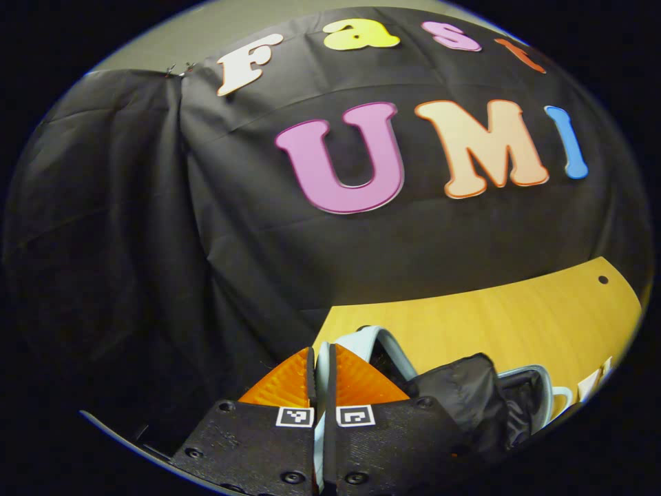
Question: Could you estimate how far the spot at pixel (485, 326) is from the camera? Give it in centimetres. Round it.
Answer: approx. 43 cm

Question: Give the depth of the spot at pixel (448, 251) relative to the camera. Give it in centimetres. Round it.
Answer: approx. 54 cm

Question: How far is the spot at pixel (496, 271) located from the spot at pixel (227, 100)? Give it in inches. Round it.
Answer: approx. 41 in

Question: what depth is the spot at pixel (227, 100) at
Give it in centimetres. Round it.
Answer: approx. 52 cm

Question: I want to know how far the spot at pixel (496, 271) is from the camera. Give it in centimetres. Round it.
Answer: approx. 52 cm

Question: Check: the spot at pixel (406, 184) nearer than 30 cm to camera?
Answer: no

